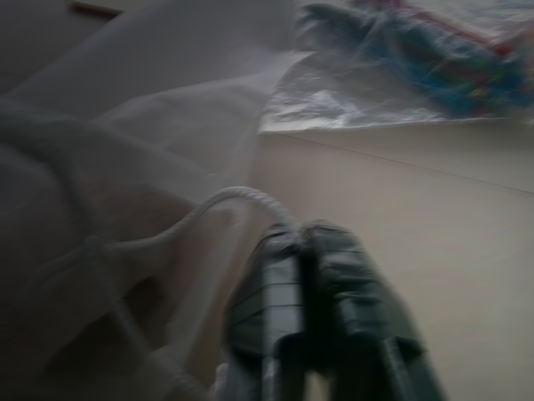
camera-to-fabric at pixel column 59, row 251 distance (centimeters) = 9.9
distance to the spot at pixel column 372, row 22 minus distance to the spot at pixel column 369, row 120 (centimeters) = 3.4
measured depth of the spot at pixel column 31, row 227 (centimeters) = 10.1
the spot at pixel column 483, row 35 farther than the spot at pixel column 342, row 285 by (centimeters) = 17.4
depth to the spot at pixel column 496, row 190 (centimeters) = 18.6
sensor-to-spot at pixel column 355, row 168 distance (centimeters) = 19.1
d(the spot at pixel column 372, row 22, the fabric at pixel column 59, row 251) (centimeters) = 26.3
